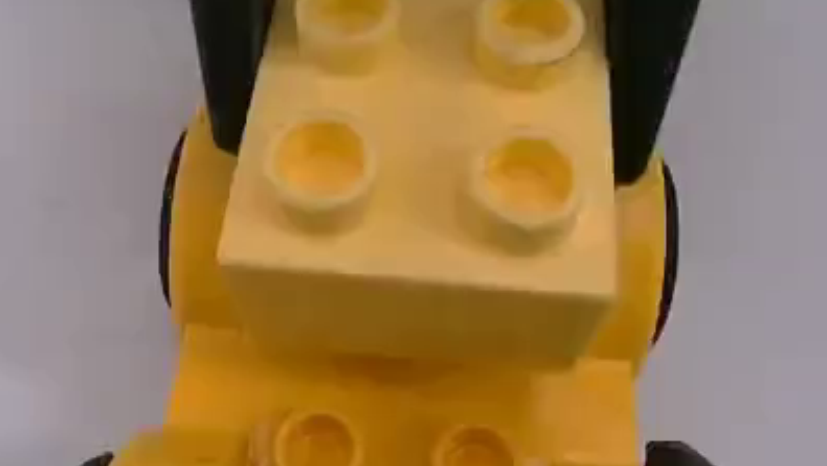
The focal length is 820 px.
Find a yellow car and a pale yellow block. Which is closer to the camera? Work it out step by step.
Yellow car: at (402, 395), depth ≈ 9.1 cm
Pale yellow block: at (416, 255), depth ≈ 7.0 cm
Compare the depths: 7.0 < 9.1
Closer to the camera: pale yellow block
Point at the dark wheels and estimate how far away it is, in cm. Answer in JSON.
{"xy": [671, 258], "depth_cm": 10.1}
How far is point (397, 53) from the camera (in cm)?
7.8
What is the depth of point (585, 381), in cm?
9.4
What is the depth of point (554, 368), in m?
0.08
